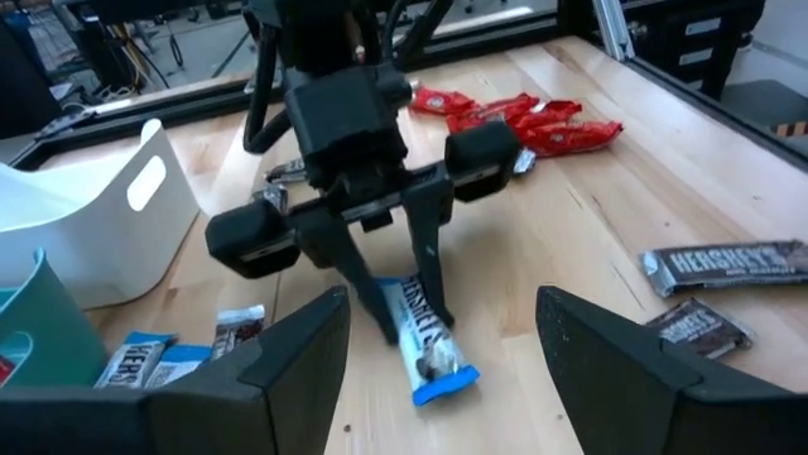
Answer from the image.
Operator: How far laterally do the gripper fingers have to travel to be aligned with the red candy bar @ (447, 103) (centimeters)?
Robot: right 3 cm
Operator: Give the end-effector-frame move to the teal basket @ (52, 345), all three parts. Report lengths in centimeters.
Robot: left 19 cm, then down 7 cm, then forward 8 cm
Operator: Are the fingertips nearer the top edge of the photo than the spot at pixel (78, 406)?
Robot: yep
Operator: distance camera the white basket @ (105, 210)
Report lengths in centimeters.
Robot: 26 cm
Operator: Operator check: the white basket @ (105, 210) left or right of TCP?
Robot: left
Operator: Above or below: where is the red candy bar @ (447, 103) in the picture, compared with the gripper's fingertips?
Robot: above
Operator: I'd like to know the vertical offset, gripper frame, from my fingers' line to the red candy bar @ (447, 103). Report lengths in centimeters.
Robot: up 4 cm
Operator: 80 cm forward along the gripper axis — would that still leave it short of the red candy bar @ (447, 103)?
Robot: nope
